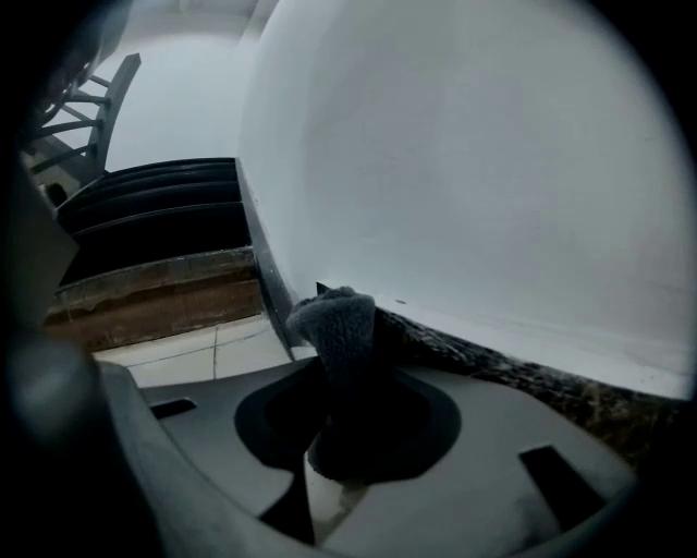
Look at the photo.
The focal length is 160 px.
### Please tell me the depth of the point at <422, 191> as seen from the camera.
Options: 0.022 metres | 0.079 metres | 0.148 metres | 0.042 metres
0.079 metres

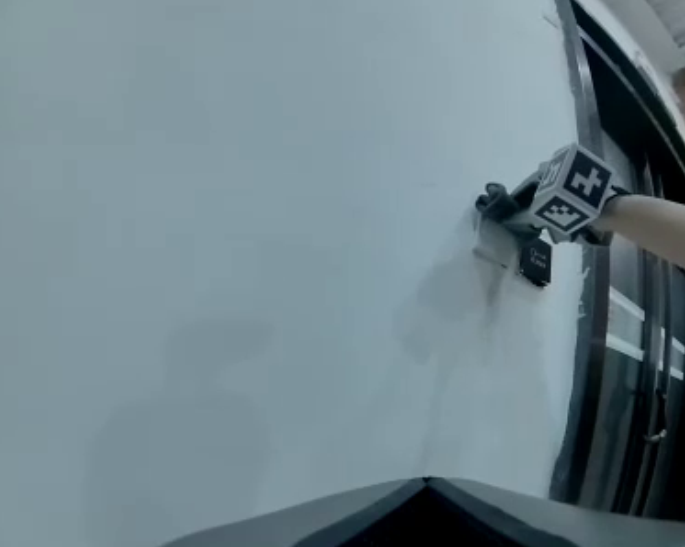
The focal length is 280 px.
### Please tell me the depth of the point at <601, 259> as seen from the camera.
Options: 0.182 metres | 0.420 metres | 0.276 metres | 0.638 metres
0.420 metres

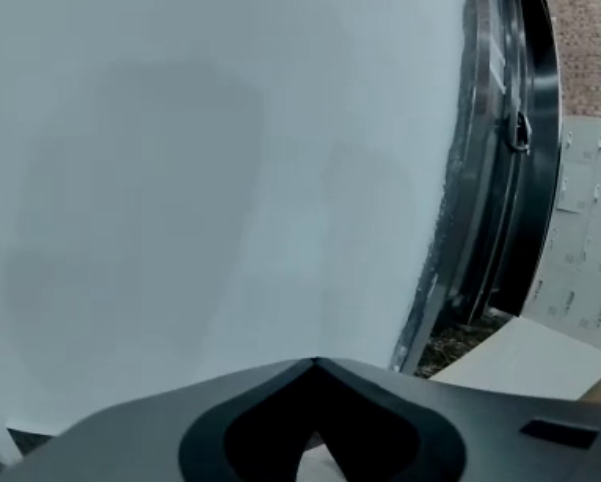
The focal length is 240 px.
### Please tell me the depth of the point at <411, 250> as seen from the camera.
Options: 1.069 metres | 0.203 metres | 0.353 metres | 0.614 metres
0.353 metres

